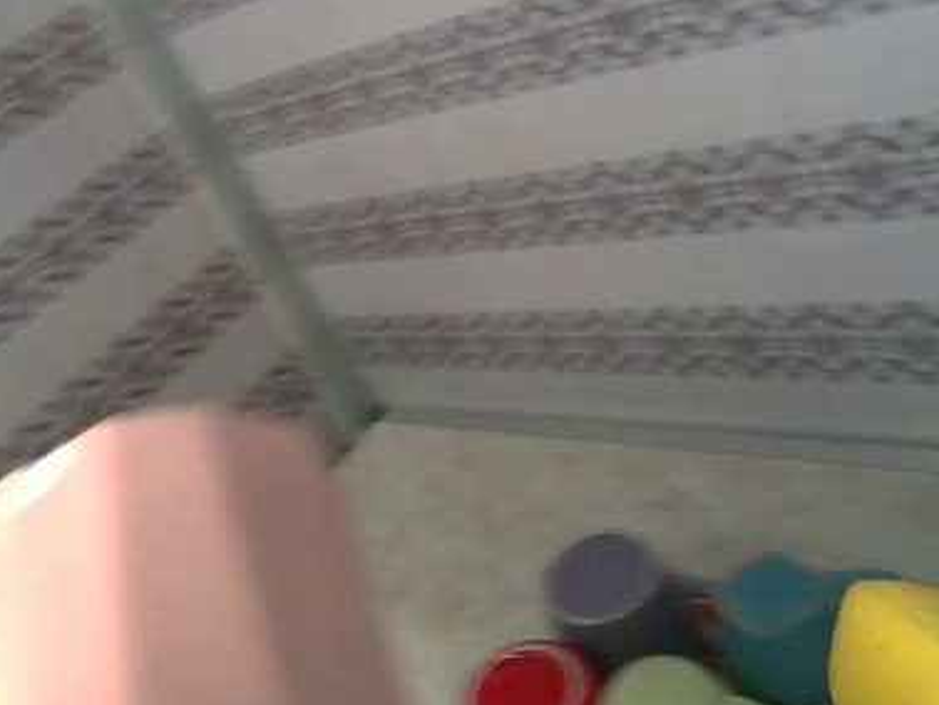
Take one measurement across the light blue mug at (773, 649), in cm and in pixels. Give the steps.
Physical span ≈ 7.0 cm
Opposite edges: (751, 693), (815, 570)
Span in pixels = √((815 - 751)² + (693 - 570)²) = 139 px
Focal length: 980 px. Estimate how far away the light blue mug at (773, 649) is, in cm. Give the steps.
Distance from the camera = focal length × physical span / span in pixels = 980 × 7.0 / 139 = 49.4 cm
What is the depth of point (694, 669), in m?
0.479
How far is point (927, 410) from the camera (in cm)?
66.6
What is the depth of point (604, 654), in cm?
55.5
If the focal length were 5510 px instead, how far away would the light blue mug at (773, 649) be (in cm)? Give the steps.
Distance from the camera = focal length × physical span / span in pixels = 5510 × 7.0 / 139 = 277.5 cm
